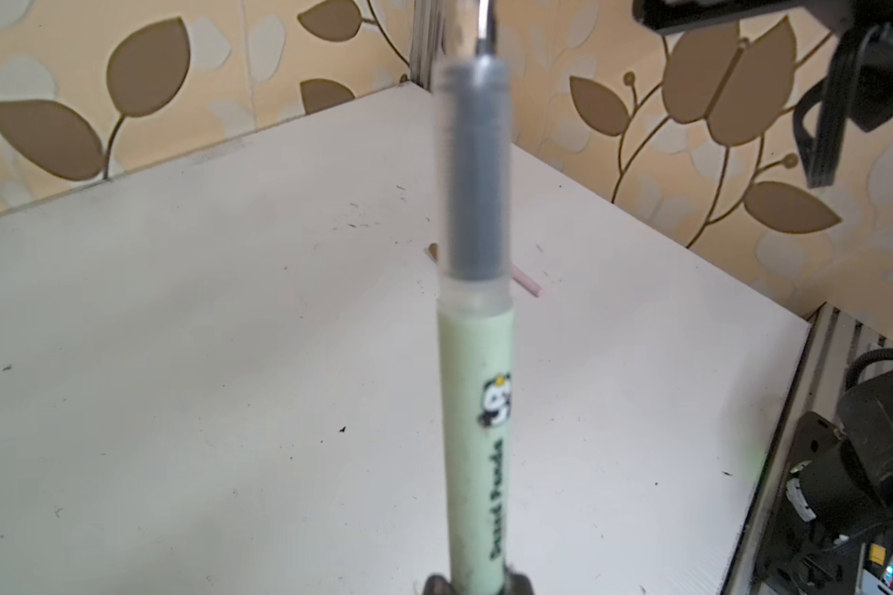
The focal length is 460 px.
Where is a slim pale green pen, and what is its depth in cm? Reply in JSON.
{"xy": [473, 92], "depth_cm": 5.4}
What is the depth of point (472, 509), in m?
0.07
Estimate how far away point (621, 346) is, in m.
0.49
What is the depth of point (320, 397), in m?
0.39
